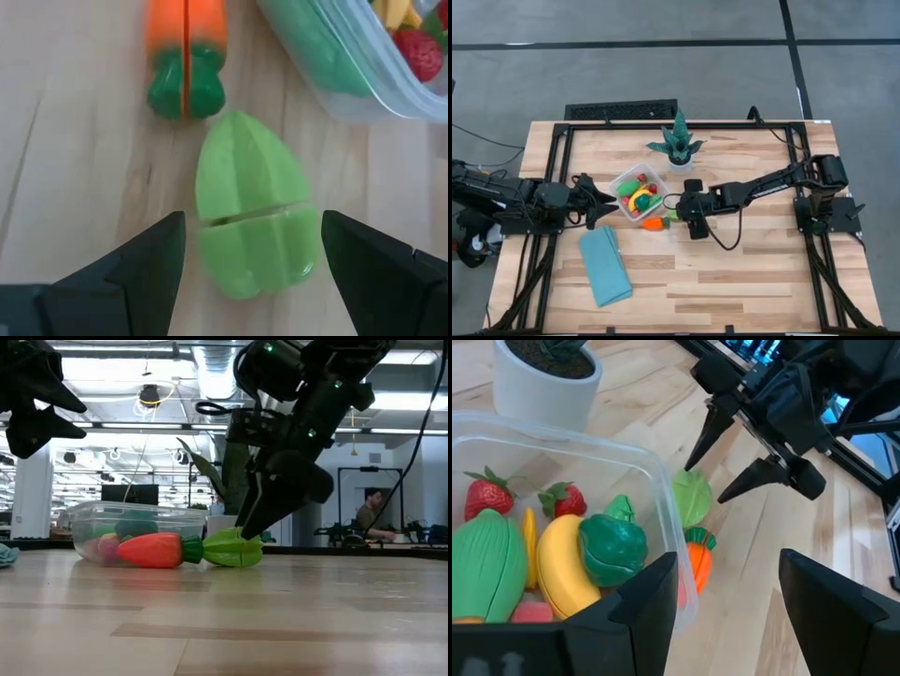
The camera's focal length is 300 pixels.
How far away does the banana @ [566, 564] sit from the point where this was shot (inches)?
Around 8.7 inches
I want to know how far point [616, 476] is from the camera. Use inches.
Around 11.6 inches
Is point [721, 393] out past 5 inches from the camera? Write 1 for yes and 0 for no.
1
